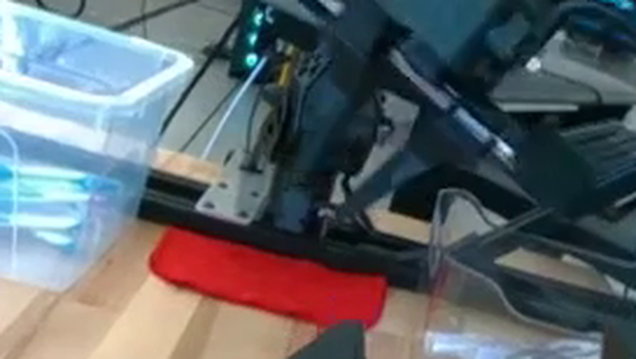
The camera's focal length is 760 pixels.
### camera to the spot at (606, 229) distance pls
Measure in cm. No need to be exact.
78 cm

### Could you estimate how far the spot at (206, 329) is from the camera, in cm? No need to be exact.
54 cm

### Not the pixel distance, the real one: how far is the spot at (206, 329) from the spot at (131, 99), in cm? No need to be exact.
17 cm

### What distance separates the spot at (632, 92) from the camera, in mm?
1281 mm

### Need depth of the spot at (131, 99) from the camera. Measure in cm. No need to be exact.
51 cm

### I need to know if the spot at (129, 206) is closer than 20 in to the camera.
No

